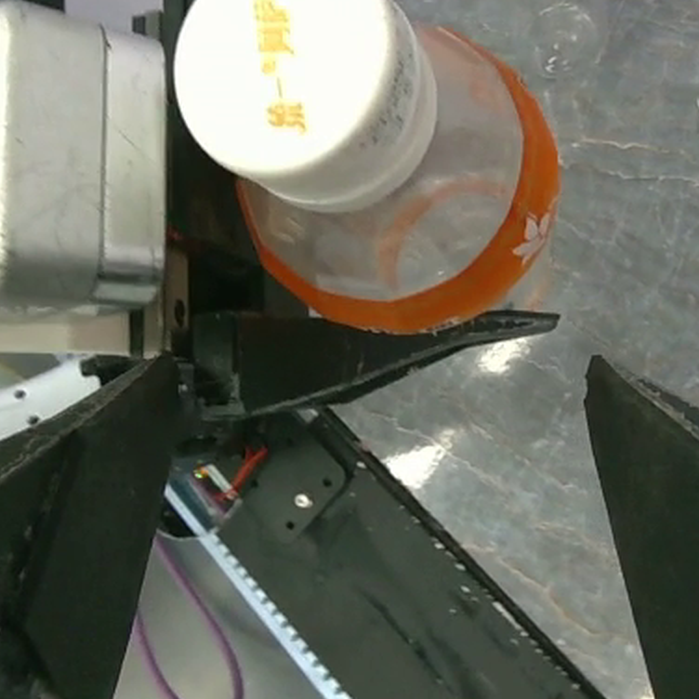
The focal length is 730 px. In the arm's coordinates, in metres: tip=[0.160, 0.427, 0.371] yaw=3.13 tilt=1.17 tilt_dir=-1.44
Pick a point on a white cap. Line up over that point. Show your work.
White cap: pixel (305, 82)
Spot straight below the gripper: (560, 445)
Error right in the picture ~ 0.016 m, after correcting for the viewing angle (in raw pixels, the point is left of the landing spot)
Error up in the picture ~ 0.023 m
Picture right, in the arm's axes = (cos(yaw), sin(yaw)) = (cos(3.13), sin(3.13)) = (-1.000, 0.012)
Picture up, in the arm's axes = (-sin(yaw), cos(yaw)) = (-0.012, -1.000)
Move = error right * picture right + error up * picture up = 0.016 * (-1.000, 0.012) + 0.023 * (-0.012, -1.000) = (-0.016, -0.023) m
New position = tip + move = (0.160, 0.427) + (-0.016, -0.023) = (0.144, 0.404) m
Distance to move = sqrt((-0.016)**2 + (-0.023)**2) = 0.028 m
Already lined up (within 0.02 m)? 0.028 >= 0.02, so no
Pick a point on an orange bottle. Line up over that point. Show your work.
Orange bottle: pixel (391, 153)
Spot straight below the gripper: (560, 445)
Error right in the picture ~ 0.022 m, after correcting for the viewing angle (in raw pixels, the point is left of the landing spot)
Error up in the picture ~ 0.019 m
Picture right, in the arm's axes = (cos(yaw), sin(yaw)) = (cos(3.13), sin(3.13)) = (-1.000, 0.012)
Picture up, in the arm's axes = (-sin(yaw), cos(yaw)) = (-0.012, -1.000)
Move = error right * picture right + error up * picture up = 0.022 * (-1.000, 0.012) + 0.019 * (-0.012, -1.000) = (-0.022, -0.019) m
New position = tip + move = (0.160, 0.427) + (-0.022, -0.019) = (0.138, 0.408) m
Distance to move = sqrt((-0.022)**2 + (-0.019)**2) = 0.029 m
Already lined up (within 0.02 m)? 0.029 >= 0.02, so no
